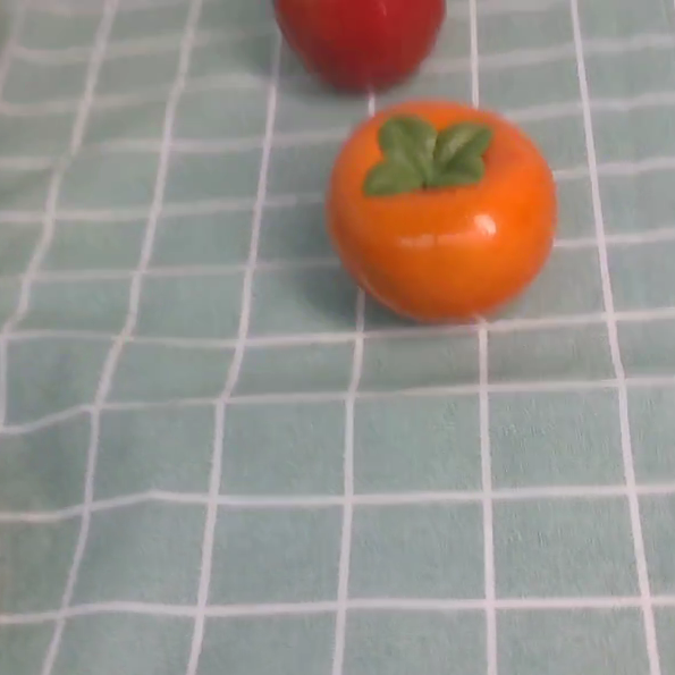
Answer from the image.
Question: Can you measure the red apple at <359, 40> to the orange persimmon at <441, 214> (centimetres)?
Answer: 13.8cm.

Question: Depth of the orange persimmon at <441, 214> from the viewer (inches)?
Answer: 13.8in.

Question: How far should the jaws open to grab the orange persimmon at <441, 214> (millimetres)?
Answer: 83mm.

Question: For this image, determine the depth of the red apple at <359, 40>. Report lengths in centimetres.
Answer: 44.7cm.

